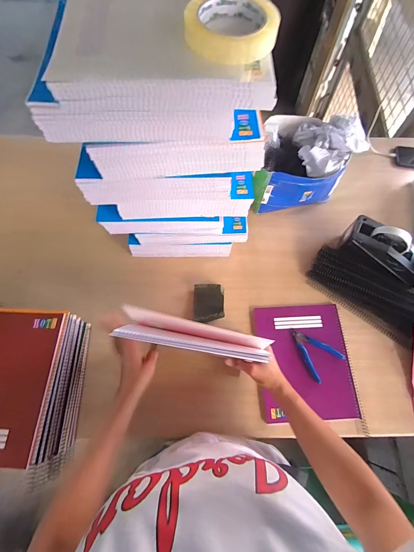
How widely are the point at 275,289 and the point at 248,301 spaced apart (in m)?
0.075

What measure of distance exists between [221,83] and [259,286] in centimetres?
44.9

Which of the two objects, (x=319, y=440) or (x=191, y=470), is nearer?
(x=191, y=470)

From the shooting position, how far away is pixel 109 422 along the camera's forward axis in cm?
42.9

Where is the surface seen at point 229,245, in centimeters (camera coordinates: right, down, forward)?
(5.8, -7.5, 66.8)

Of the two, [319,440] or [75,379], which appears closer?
[319,440]

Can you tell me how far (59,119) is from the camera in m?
0.343

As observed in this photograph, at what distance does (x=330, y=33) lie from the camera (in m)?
1.652

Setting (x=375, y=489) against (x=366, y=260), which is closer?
(x=375, y=489)

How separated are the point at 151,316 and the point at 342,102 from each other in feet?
6.216

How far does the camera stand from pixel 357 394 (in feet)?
1.859

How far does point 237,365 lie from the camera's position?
0.512m

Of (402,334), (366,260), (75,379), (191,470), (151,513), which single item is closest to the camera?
(151,513)

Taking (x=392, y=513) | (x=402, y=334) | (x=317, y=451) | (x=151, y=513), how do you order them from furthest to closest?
(x=402, y=334), (x=317, y=451), (x=392, y=513), (x=151, y=513)

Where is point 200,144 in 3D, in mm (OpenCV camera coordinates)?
(-9, -185, 384)

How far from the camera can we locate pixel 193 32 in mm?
310

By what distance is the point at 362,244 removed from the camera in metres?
0.637

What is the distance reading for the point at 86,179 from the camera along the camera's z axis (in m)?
0.435

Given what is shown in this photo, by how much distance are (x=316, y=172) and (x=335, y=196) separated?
17.7cm

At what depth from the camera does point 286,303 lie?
25.49 inches

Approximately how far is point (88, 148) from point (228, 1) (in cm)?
24.7

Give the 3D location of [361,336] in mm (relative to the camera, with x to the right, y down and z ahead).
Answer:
(359, 141, 607)

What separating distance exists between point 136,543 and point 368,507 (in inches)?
12.31
